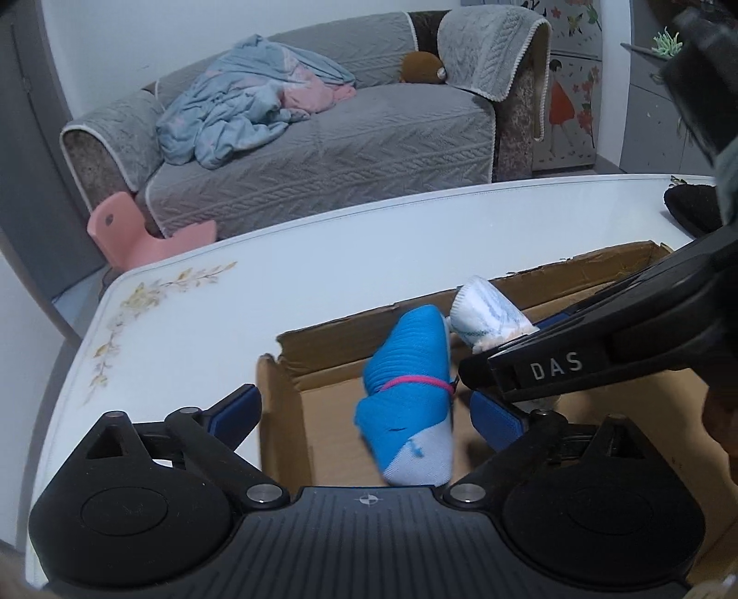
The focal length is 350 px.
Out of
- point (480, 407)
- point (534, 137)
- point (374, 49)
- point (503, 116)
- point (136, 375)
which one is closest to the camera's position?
point (480, 407)

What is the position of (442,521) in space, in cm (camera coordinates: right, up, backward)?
(1.4, -3.8, -5.3)

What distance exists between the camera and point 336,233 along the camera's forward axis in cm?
37.2

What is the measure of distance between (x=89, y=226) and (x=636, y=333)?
1.02 metres

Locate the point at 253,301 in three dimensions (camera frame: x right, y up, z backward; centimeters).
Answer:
(-10.8, 1.0, -31.9)

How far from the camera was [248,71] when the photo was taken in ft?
3.33

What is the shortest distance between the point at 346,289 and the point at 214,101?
1.08m

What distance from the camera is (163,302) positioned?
34.6 centimetres

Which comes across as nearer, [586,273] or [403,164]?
[586,273]

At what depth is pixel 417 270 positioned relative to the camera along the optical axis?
310 millimetres

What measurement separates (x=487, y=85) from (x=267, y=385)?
1.08m

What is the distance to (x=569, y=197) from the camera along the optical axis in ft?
1.20

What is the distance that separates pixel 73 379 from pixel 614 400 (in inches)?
20.32

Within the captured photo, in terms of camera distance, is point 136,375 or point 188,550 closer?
point 188,550

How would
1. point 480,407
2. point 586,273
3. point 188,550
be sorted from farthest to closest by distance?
point 586,273
point 480,407
point 188,550

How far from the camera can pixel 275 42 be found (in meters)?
1.09

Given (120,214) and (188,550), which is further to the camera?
(120,214)

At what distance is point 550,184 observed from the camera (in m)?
0.39

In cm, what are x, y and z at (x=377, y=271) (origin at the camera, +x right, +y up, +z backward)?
(1.0, 3.7, -31.9)

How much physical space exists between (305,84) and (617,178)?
1.12 meters

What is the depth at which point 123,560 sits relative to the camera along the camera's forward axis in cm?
3.5

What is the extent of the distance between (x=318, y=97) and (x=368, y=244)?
102.6 cm

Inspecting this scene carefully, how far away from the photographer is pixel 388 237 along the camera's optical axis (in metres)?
0.35
